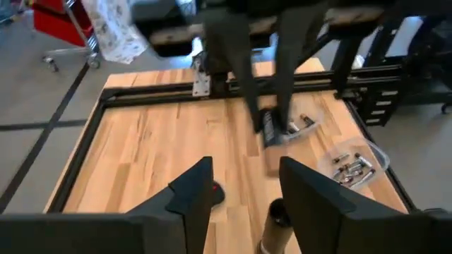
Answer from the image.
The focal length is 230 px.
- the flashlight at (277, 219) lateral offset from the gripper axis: 5.0 centimetres right.
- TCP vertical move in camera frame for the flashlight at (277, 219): Down.
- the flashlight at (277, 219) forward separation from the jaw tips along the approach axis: 12.7 centimetres.
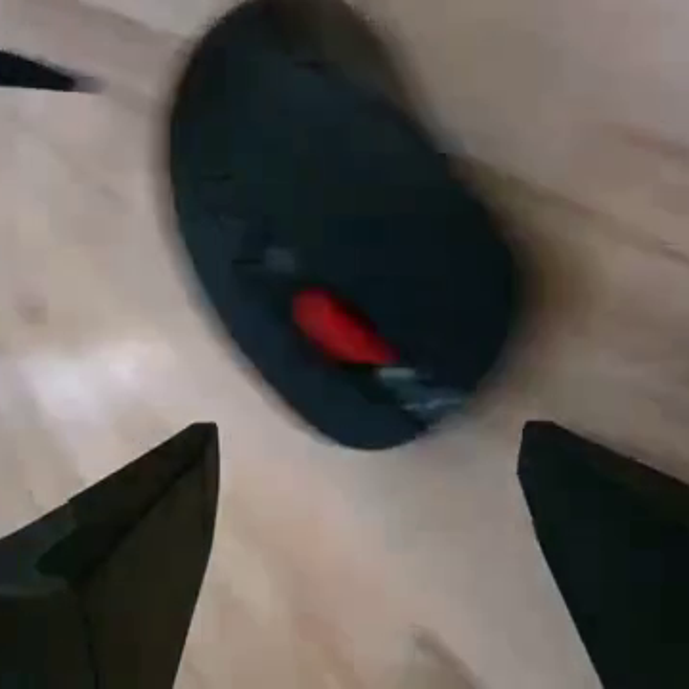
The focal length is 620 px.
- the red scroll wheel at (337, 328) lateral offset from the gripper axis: 0.6 centimetres left.
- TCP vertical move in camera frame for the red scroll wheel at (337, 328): Up.
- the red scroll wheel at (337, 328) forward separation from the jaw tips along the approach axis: 1.3 centimetres.
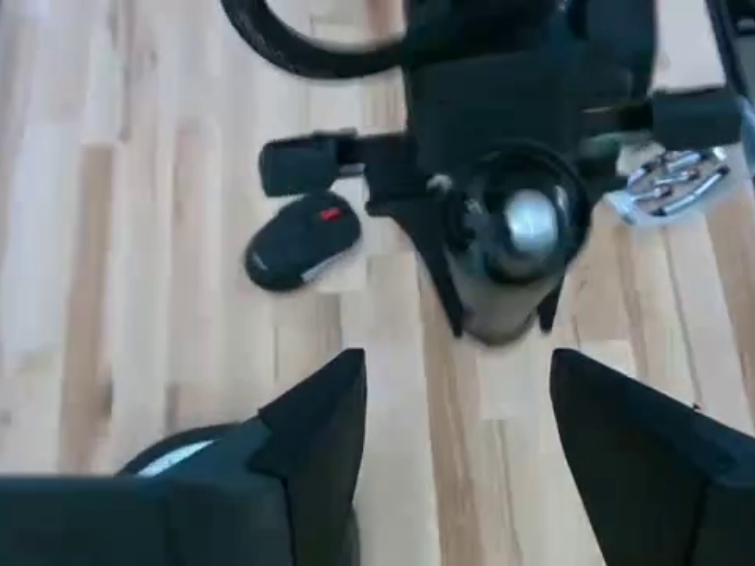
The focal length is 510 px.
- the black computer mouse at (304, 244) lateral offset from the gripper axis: 10.9 centimetres left.
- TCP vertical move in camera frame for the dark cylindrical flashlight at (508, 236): Up.
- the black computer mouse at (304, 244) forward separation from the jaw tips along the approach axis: 33.0 centimetres.
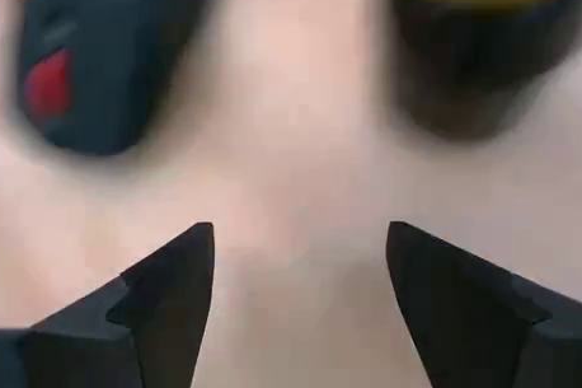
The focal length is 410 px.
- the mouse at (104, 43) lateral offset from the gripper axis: 6.0 centimetres left.
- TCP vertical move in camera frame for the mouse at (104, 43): Up.
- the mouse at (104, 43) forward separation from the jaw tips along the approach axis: 4.0 centimetres.
